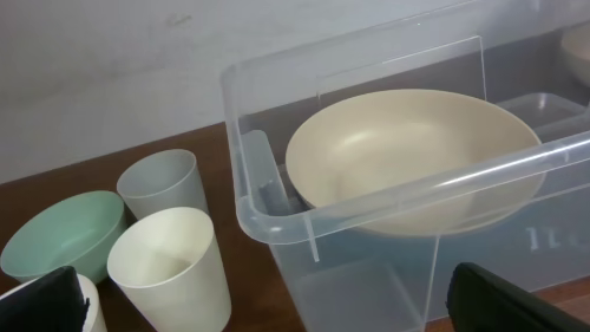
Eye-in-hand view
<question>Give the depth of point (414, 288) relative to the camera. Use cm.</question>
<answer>About 23.8 centimetres</answer>
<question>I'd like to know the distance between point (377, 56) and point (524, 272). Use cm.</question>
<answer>About 25.4 centimetres</answer>
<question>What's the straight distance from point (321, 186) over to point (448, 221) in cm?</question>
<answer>About 16.8 centimetres</answer>
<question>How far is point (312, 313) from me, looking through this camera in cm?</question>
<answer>About 23.3 centimetres</answer>
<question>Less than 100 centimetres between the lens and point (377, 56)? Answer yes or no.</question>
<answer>Yes</answer>
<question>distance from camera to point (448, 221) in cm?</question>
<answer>About 20.9 centimetres</answer>
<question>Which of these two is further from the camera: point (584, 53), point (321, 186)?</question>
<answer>Point (584, 53)</answer>
